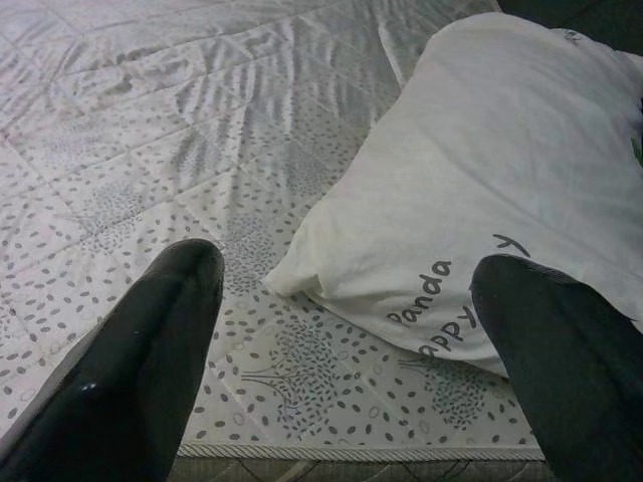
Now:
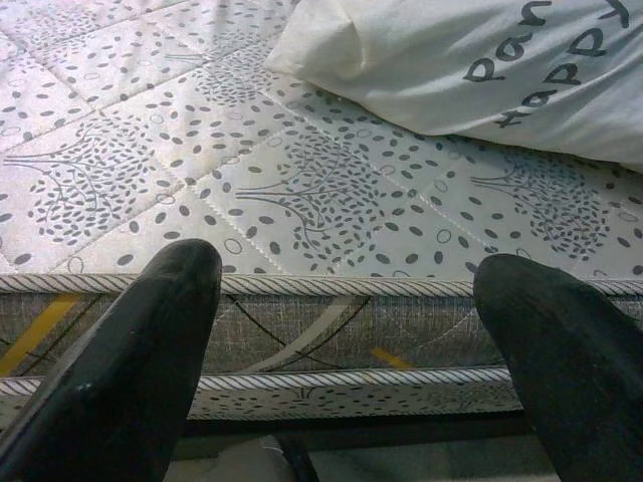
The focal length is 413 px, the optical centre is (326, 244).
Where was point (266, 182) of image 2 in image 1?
[261, 366]
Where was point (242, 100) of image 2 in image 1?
[247, 290]
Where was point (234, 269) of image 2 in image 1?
[238, 437]
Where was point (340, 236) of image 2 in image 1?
[307, 412]
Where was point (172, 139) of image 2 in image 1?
hidden
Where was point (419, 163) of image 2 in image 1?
[365, 348]
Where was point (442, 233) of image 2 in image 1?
[373, 409]
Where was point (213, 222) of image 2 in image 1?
[226, 399]
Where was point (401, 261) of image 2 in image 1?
[344, 432]
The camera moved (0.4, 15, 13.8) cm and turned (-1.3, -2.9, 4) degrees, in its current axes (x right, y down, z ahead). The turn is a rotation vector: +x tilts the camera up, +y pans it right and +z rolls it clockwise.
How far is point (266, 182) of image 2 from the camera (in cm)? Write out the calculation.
Match in image 1: (261, 366)
Lens distortion: small
With the camera's turn undone = (261, 366) rotated by (1.3, 2.9, -4) degrees = (291, 359)
Shift in y = 359 - 182 = 177 px
Pixels from centre = 359 - 244 = 115 px
Depth = (focal length * move down - pixels from centre * move ahead) / shift = (413 * 15 - 115 * 13.8) / 177 = (6195 - 1587) / 177 = 4608 / 177 = 26.0 cm
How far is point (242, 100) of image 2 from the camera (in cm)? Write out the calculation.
Match in image 1: (247, 290)
Lens distortion: small
With the camera's turn undone = (247, 290) rotated by (1.3, 2.9, -4) degrees = (272, 285)
Shift in y = 285 - 100 = 185 px
Pixels from centre = 285 - 244 = 41 px
Depth = (focal length * move down - pixels from centre * move ahead) / shift = (413 * 15 - 41 * 13.8) / 185 = (6195 - 565.8) / 185 = 5629.2 / 185 = 30.4 cm
